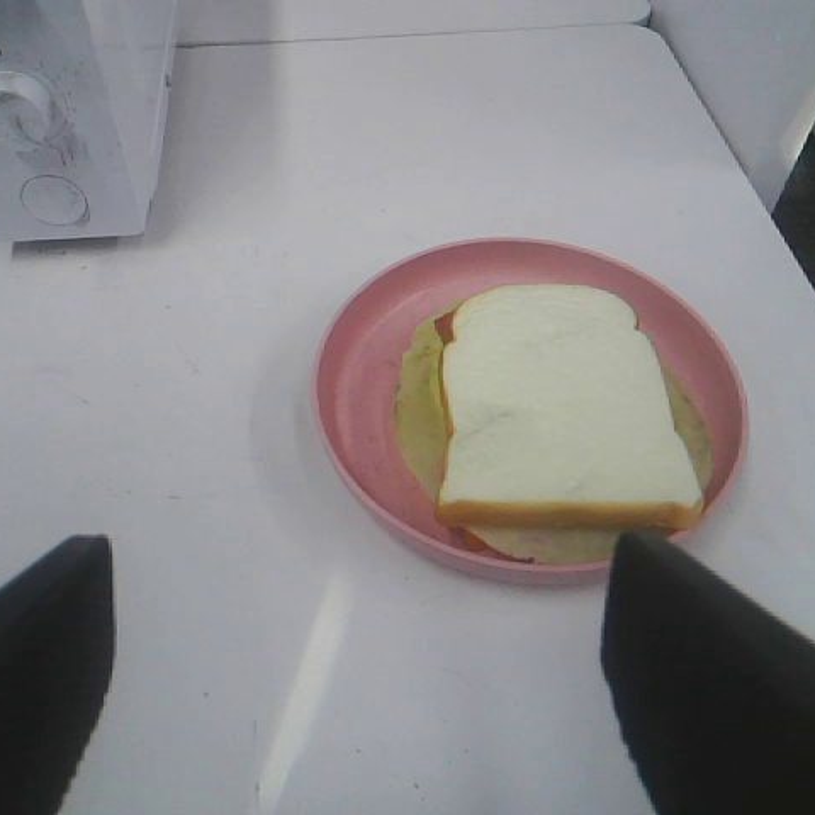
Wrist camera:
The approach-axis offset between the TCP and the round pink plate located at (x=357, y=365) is 32 centimeters.
